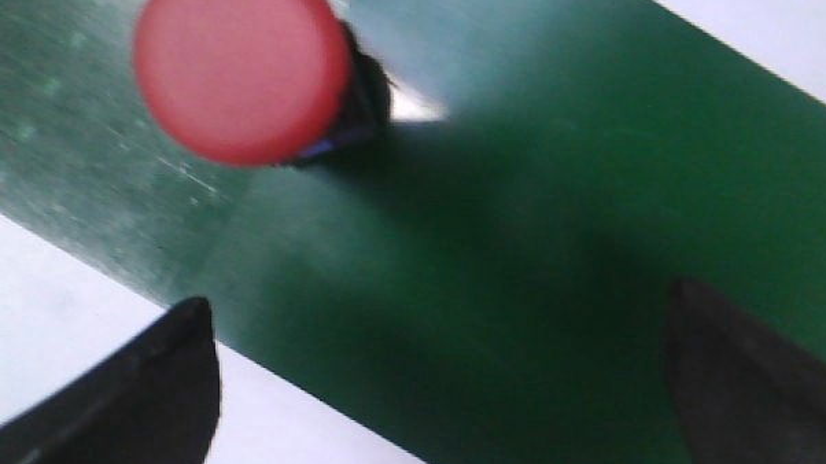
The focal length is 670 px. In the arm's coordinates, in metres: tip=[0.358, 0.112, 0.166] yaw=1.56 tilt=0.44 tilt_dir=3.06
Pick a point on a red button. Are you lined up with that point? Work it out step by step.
Red button: at (242, 56)
Going straight down, the gripper lands at: (437, 290)
Offset right in the picture: about -0.028 m
Offset up in the picture: about 0.045 m
Picture right, in the arm's axes = (cos(yaw), sin(yaw)) = (cos(1.56), sin(1.56)) = (0.011, 1.000)
Picture up, in the arm's axes = (-sin(yaw), cos(yaw)) = (-1.000, 0.011)
Move = offset right * picture right + offset up * picture up = -0.028 * (0.011, 1.000) + 0.045 * (-1.000, 0.011) = (-0.045, -0.028) m
New position = tip + move = (0.358, 0.112) + (-0.045, -0.028) = (0.313, 0.084) m
Length of the move = sqrt((-0.045)^2 + (-0.028)^2) = 0.053 m
Lined up (within 0.02 m)? 0.053 >= 0.02, so no
